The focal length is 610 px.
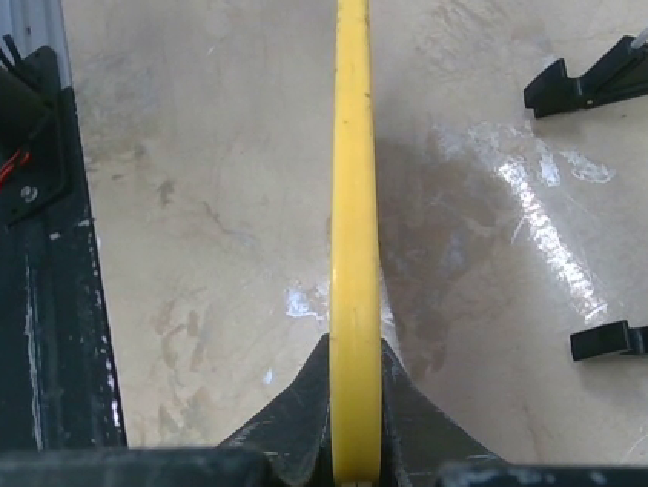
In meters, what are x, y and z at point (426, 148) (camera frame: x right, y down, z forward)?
(0.065, -0.060, 0.381)

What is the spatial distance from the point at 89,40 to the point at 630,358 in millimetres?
562

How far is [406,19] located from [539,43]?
103 mm

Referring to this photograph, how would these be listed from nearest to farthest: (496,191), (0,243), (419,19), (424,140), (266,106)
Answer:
(496,191), (424,140), (419,19), (266,106), (0,243)

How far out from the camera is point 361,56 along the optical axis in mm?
96

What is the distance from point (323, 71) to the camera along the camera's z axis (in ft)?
1.482

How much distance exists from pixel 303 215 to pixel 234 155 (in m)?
0.088

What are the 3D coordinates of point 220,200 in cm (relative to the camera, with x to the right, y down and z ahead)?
(-7.4, -3.0, 44.2)

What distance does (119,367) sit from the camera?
0.419 metres

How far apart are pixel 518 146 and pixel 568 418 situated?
159 mm

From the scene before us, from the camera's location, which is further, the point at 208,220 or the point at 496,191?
the point at 208,220

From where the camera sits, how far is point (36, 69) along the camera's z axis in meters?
0.611

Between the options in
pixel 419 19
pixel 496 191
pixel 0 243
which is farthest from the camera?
pixel 0 243

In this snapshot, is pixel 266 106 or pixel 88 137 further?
pixel 88 137

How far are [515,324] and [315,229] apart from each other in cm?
14.4

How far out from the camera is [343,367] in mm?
74

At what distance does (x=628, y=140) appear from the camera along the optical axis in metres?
0.323

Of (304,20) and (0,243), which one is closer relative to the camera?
(304,20)

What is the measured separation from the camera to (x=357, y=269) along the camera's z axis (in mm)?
75

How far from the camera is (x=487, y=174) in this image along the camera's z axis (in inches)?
13.94

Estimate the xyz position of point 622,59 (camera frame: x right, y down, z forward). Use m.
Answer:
(0.155, -0.096, 0.308)

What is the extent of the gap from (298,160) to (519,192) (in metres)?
0.157

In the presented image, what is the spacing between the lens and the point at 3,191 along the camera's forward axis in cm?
55.0
